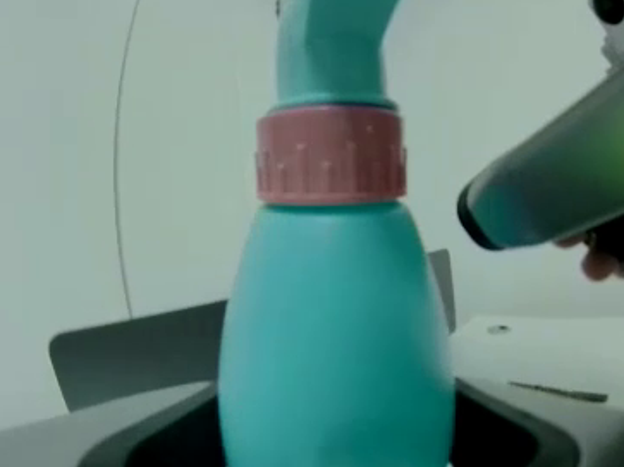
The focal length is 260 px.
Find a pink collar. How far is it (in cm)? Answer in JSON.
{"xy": [329, 153], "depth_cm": 6.2}
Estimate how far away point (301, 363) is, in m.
0.062
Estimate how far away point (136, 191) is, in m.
0.458
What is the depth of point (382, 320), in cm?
6.4
